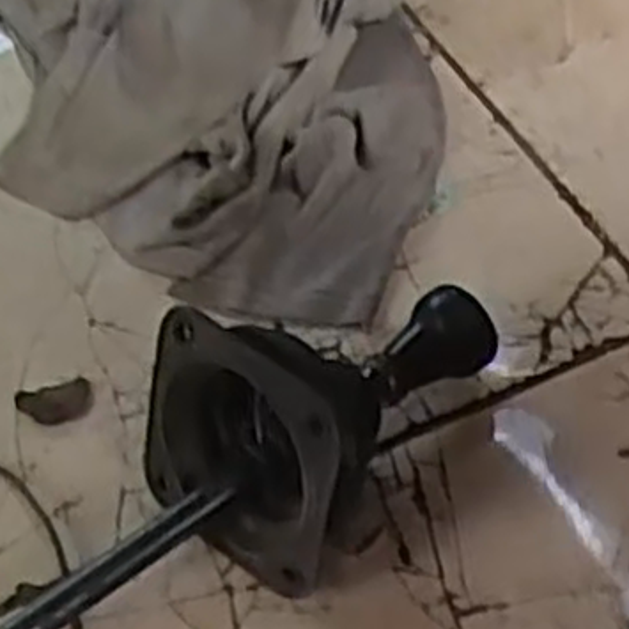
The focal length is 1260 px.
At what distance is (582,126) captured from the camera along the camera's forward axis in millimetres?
705

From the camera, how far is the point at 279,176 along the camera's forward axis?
26.24 inches

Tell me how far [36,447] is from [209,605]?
0.380ft

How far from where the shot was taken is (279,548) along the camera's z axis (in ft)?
1.72

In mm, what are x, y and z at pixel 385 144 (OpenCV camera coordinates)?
(38, -90, 683)

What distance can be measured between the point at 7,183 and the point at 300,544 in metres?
0.29

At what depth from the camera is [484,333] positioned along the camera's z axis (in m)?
0.57

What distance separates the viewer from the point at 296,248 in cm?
65.6

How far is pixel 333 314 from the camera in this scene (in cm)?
62.4

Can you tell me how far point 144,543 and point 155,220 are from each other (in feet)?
0.63

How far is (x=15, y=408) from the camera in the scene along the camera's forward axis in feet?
1.96

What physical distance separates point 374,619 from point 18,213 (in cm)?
30.2

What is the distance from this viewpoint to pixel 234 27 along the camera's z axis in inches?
27.94

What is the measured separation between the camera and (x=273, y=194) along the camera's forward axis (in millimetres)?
664

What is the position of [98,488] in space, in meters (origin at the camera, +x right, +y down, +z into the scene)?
(-0.097, 0.078, 0.570)

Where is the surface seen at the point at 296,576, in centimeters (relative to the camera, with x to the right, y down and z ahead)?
(-0.7, 10.9, 51.9)
